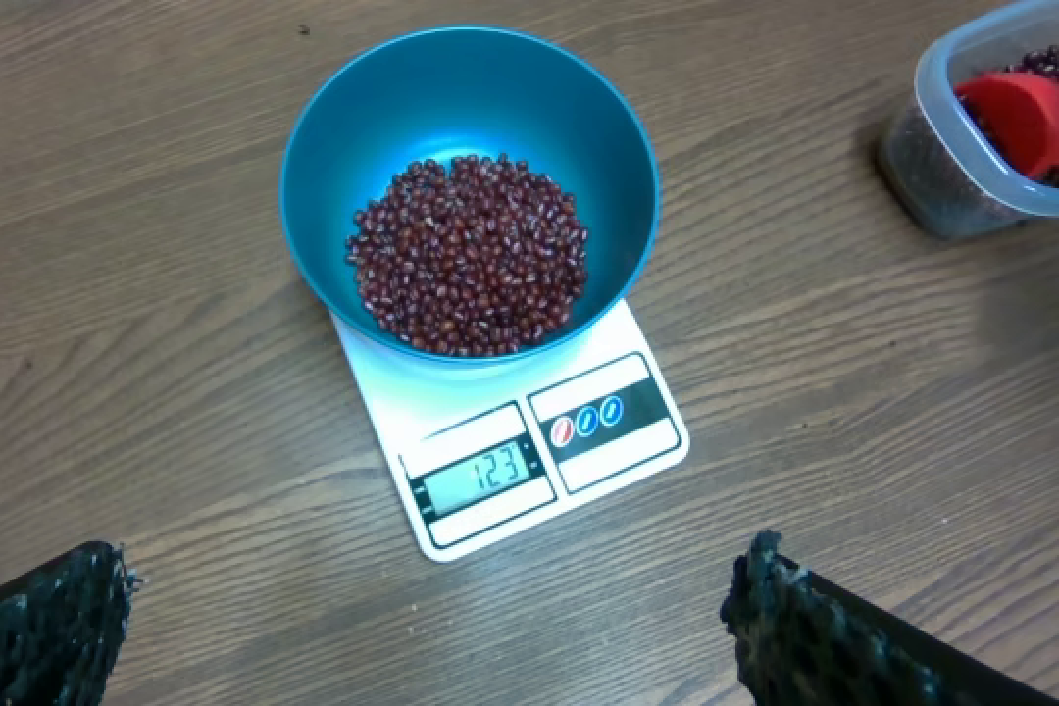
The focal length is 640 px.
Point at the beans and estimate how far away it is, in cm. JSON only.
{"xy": [467, 250], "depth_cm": 32.5}
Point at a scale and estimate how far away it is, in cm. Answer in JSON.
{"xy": [595, 461], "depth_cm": 33.2}
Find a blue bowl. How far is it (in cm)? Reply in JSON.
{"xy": [322, 146], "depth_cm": 30.3}
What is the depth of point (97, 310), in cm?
37.3
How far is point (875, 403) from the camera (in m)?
0.357
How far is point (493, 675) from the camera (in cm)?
31.8
